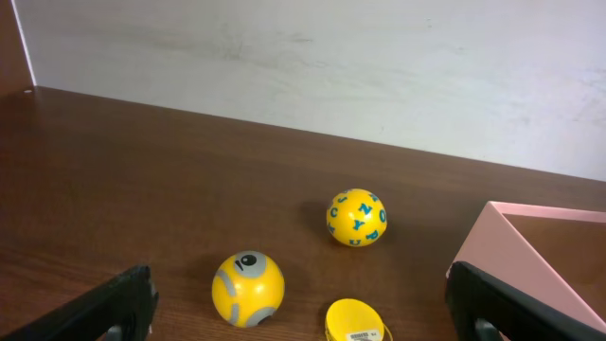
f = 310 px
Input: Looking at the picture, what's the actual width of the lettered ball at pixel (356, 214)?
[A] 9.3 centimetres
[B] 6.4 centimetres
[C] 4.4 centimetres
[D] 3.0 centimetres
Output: B
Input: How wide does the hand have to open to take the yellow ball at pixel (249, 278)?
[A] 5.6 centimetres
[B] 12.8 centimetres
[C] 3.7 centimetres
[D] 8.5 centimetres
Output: A
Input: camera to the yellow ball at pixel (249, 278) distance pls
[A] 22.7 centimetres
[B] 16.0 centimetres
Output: A
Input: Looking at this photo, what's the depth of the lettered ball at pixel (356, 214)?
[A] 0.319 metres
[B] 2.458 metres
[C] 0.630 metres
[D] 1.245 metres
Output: A
